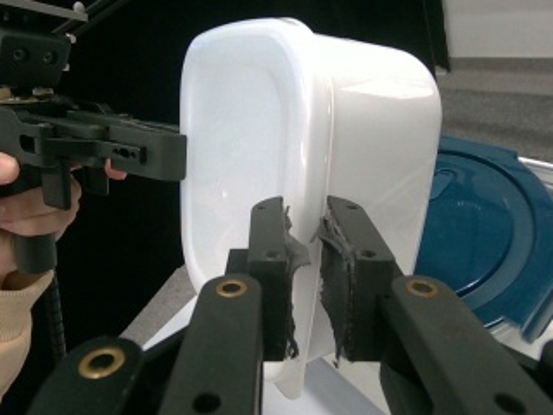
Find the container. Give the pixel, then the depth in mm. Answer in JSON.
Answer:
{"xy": [313, 130], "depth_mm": 109}

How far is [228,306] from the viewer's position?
6.6cm

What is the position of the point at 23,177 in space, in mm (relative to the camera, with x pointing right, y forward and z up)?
(-148, 216, 18)

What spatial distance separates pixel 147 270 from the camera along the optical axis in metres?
1.463

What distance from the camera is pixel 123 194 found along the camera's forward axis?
124.2 centimetres

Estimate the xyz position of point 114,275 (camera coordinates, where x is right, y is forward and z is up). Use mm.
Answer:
(-591, 1363, -249)

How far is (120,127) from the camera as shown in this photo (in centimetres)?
19.4

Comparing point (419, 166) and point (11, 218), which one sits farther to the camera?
point (11, 218)

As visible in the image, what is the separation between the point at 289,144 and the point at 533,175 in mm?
171

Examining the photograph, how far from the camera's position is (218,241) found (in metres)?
0.193

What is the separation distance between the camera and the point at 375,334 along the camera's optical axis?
7.9 cm

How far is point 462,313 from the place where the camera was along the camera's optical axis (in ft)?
0.210

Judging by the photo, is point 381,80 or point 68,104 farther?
point 68,104

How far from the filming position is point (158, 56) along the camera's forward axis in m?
1.118

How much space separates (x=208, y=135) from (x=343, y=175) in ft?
0.278

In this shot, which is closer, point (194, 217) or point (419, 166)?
point (419, 166)

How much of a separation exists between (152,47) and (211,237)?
107.5 cm

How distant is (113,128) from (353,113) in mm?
132
